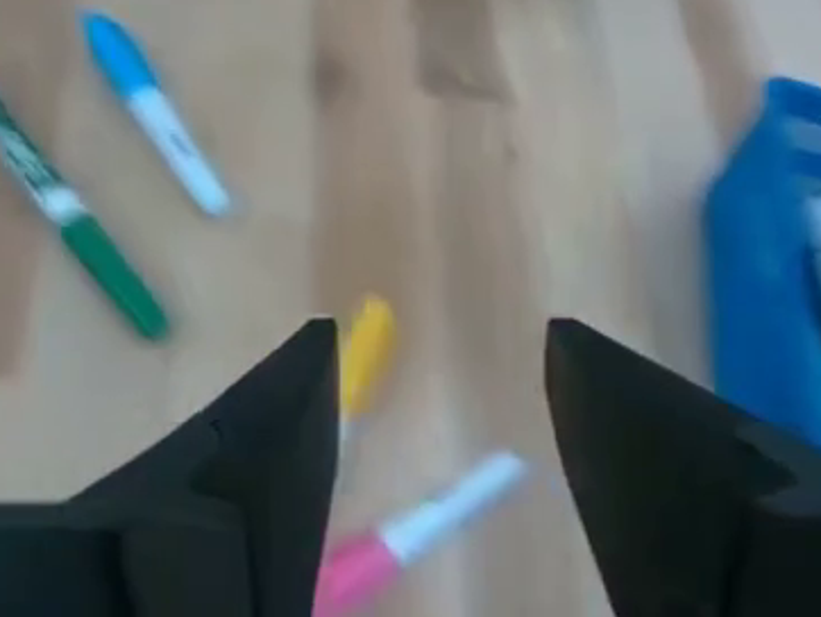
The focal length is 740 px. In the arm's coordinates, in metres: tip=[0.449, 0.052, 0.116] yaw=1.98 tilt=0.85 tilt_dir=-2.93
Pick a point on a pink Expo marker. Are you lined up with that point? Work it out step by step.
Pink Expo marker: at (361, 565)
Spot straight below the gripper: (311, 469)
Offset right in the image ≈ 0.014 m
Offset up in the image ≈ -0.026 m
Image right, in the arm's axes = (cos(yaw), sin(yaw)) = (cos(1.98), sin(1.98)) = (-0.398, 0.917)
Image up, in the arm's axes = (-sin(yaw), cos(yaw)) = (-0.917, -0.398)
Move = offset right · image right + offset up · image up = 0.014 · (-0.398, 0.917) + (-0.026) · (-0.917, -0.398) = (0.018, 0.023) m
New position = tip + move = (0.449, 0.052) + (0.018, 0.023) = (0.467, 0.075) m
Distance to move = √(0.018² + 0.023²) = 0.029 m
Lined up (within 0.02 m)? 0.029 ≥ 0.02, so no
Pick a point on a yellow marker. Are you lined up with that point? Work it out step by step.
Yellow marker: at (366, 350)
Spot straight below the gripper: (311, 469)
Offset right in the image ≈ 0.014 m
Offset up in the image ≈ 0.035 m
Image right, in the arm's axes = (cos(yaw), sin(yaw)) = (cos(1.98), sin(1.98)) = (-0.398, 0.917)
Image up, in the arm's axes = (-sin(yaw), cos(yaw)) = (-0.917, -0.398)
Move = offset right · image right + offset up · image up = 0.014 · (-0.398, 0.917) + 0.035 · (-0.917, -0.398) = (-0.038, -0.001) m
New position = tip + move = (0.449, 0.052) + (-0.038, -0.001) = (0.411, 0.051) m
Distance to move = √((-0.038)² + (-0.001)²) = 0.038 m
Lined up (within 0.02 m)? 0.038 ≥ 0.02, so no
